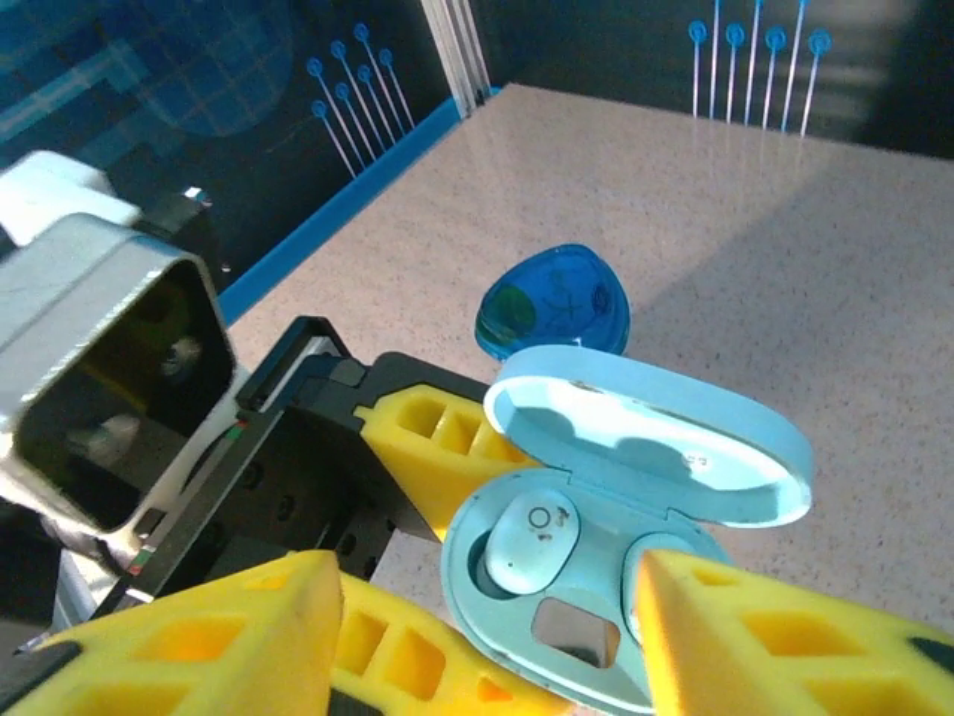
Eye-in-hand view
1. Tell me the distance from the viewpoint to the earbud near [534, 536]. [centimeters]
11.1
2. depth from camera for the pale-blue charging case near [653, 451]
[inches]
4.6
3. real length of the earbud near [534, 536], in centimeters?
2.1
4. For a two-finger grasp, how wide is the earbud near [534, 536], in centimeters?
1.4
